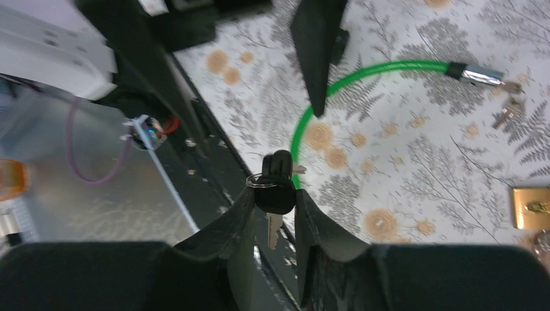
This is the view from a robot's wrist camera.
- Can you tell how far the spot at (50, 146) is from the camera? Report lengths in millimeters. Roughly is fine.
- It's roughly 589 mm from the lens.
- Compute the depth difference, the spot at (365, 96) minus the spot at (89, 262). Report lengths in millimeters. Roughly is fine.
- 354 mm farther.
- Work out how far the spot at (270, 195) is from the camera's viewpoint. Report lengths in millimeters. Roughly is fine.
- 142 mm from the camera.
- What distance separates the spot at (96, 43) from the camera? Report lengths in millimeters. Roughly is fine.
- Roughly 329 mm from the viewpoint.
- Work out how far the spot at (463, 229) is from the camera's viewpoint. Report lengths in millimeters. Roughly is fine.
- 338 mm.
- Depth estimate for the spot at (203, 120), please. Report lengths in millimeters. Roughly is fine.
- I'd estimate 466 mm.
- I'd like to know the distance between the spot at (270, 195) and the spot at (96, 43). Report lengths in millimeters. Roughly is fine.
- Roughly 322 mm.
